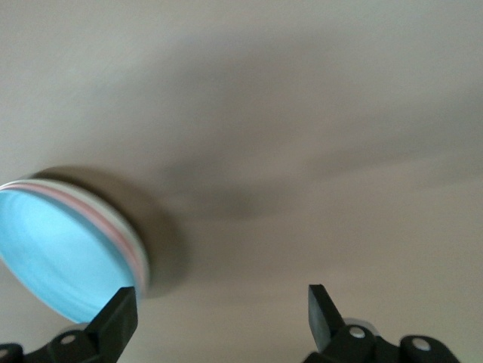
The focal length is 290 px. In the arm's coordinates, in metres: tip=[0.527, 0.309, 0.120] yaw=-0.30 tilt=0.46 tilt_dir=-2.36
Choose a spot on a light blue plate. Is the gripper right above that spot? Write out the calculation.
Light blue plate: pixel (64, 260)
Going straight down, the gripper lands at: (259, 184)
Gap right in the image ≈ -0.214 m
Gap up in the image ≈ -0.103 m
Image right, in the arm's axes = (cos(yaw), sin(yaw)) = (cos(-0.30), sin(-0.30)) = (0.955, -0.296)
Image up, in the arm's axes = (-sin(yaw), cos(yaw)) = (0.296, 0.955)
Move = gap right × image right + gap up × image up = -0.214 × (0.955, -0.296) + (-0.103) × (0.296, 0.955) = (-0.235, -0.035) m
New position = tip + move = (0.527, 0.309) + (-0.235, -0.035) = (0.292, 0.274) m
Distance to move = √((-0.235)² + (-0.035)²) = 0.238 m
Lined up (within 0.02 m)? 0.238 ≥ 0.02, so no
